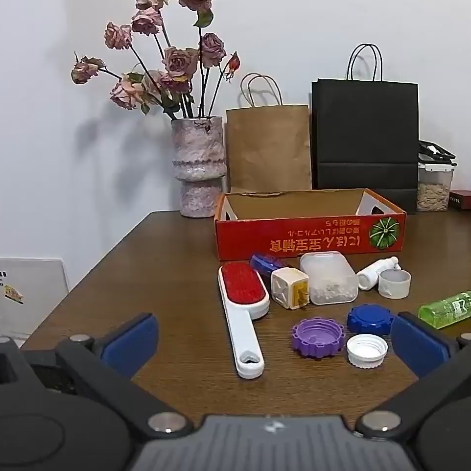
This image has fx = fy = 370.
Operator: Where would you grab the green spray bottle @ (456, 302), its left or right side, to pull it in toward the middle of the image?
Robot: left
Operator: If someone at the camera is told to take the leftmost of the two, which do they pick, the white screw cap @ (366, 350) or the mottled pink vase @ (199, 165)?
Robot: the mottled pink vase
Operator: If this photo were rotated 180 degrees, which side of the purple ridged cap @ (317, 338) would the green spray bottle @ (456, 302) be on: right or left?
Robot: left
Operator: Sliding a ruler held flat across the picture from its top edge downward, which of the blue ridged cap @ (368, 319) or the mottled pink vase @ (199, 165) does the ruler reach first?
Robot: the mottled pink vase
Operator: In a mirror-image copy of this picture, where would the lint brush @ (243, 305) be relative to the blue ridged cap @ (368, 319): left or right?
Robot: right
